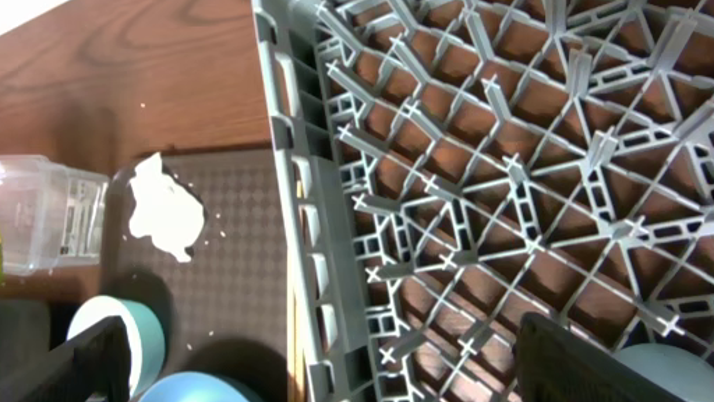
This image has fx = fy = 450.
Estimate the camera's range to the spot at pixel (419, 81). (in centimeters) Answer in a sentence. In camera coordinates, the spot at pixel (419, 81) has a depth of 38.8 cm.
Give an estimate of the distance between the spot at pixel (135, 92) and the spot at pixel (541, 90). (in centimeters) Answer in a sentence. The spot at pixel (541, 90) lies at a distance from the spot at pixel (135, 92) of about 47.9 cm.
Say the depth of the spot at pixel (135, 92). (in centimeters) Answer in a sentence. Seen from the camera, the spot at pixel (135, 92) lies at a depth of 56.4 cm.
The spot at pixel (239, 78) and the spot at pixel (85, 159): distance, in centimeters? Answer in a sentence. Between the spot at pixel (239, 78) and the spot at pixel (85, 159), the distance is 26.9 cm.
How far off is the spot at pixel (541, 90) from whoever took this picture, in centimeters? Answer in a sentence. The spot at pixel (541, 90) has a depth from the camera of 36.1 cm.
What's the depth of the spot at pixel (85, 159) in this frame, in centimeters? Answer in a sentence. Seen from the camera, the spot at pixel (85, 159) lies at a depth of 59.1 cm.
